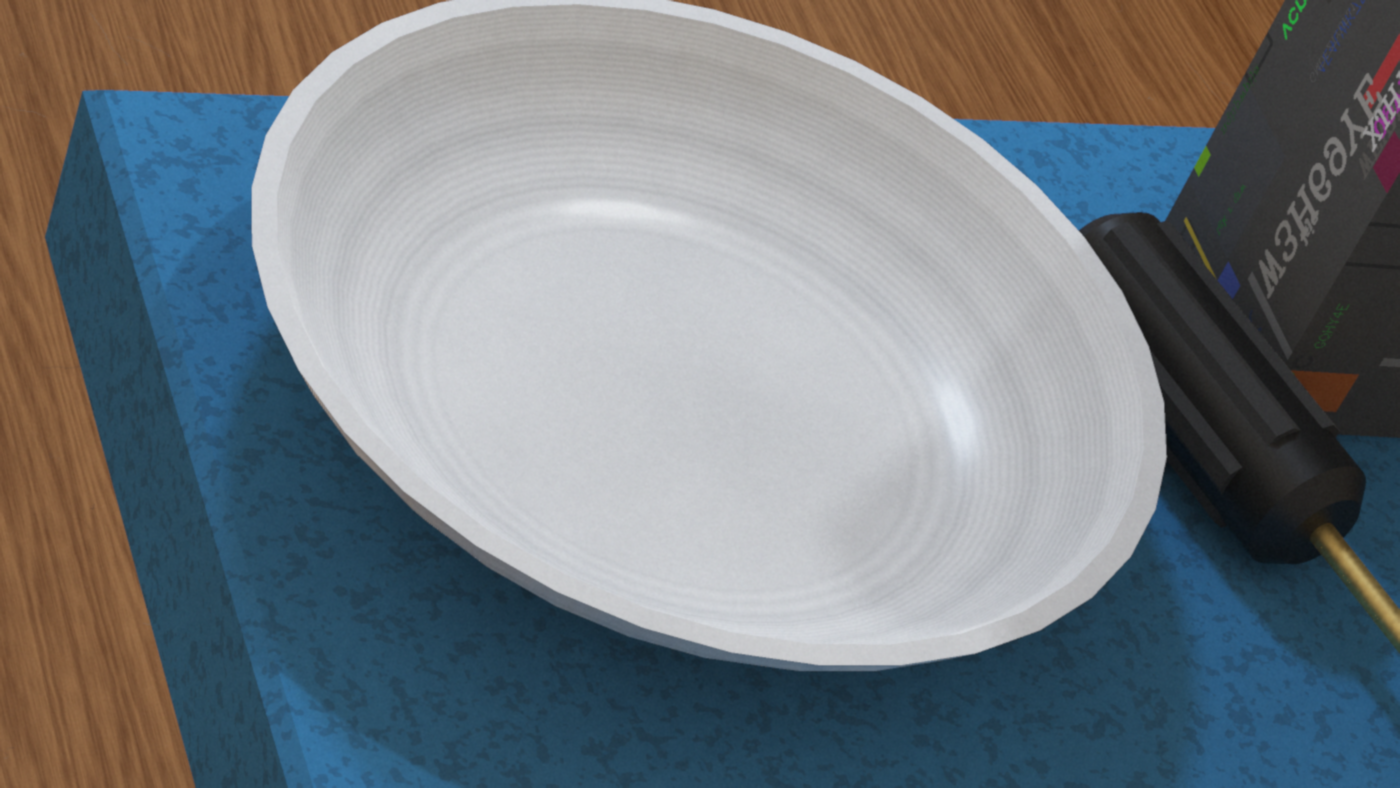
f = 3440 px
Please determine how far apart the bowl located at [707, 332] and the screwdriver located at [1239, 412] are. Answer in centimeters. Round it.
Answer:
7 cm
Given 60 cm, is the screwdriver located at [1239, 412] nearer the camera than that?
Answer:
yes
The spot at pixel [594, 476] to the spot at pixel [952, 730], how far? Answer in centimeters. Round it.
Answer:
5 cm
